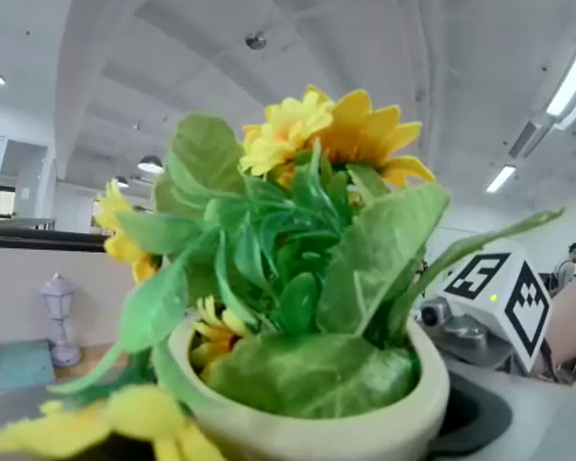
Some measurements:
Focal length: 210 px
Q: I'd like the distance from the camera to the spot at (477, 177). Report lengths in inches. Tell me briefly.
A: The spot at (477, 177) has a depth from the camera of 142.6 in.
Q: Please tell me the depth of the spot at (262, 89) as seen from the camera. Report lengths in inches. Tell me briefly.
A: The camera is separated from the spot at (262, 89) by 128.9 in.
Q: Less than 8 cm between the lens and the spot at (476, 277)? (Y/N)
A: N.
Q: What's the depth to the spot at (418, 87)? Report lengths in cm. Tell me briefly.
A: From the lens, the spot at (418, 87) is about 230.9 cm away.
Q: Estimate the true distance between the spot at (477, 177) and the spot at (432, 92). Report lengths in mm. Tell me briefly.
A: The straight-line distance between the spot at (477, 177) and the spot at (432, 92) is 2688 mm.
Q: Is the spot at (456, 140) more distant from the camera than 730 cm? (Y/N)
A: N.
